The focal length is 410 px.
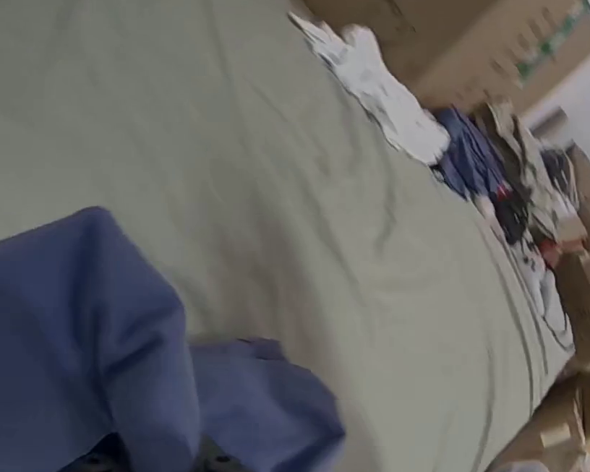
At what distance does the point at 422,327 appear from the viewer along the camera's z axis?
488mm

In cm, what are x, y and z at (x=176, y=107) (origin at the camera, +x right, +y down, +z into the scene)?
(-12.0, -14.0, 41.7)

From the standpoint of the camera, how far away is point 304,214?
0.448 meters

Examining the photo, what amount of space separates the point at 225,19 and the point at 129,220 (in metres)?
0.457

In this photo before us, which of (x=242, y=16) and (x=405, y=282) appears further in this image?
(x=242, y=16)

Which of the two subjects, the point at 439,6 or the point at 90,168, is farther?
the point at 439,6

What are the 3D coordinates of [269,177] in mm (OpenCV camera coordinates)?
(-26, -63, 444)

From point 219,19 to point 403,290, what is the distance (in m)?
0.482

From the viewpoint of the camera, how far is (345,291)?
16.82 inches

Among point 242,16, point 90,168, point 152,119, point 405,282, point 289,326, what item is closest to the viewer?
point 90,168

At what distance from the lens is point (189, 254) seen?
12.96 inches

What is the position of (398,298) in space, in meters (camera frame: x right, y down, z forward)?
(0.125, 0.070, 0.484)

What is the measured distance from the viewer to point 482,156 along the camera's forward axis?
898mm

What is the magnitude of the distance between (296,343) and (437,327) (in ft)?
0.799

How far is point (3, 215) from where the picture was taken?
0.242m

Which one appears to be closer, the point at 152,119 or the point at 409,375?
the point at 152,119

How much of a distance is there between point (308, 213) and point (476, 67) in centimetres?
57.6

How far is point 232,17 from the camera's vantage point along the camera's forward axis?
0.628 m

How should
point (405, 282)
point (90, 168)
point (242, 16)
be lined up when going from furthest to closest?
point (242, 16)
point (405, 282)
point (90, 168)

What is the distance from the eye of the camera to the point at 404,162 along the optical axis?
27.15 inches

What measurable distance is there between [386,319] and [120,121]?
0.344 metres

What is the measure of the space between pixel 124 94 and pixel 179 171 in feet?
0.355

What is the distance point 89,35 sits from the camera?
40.3 cm
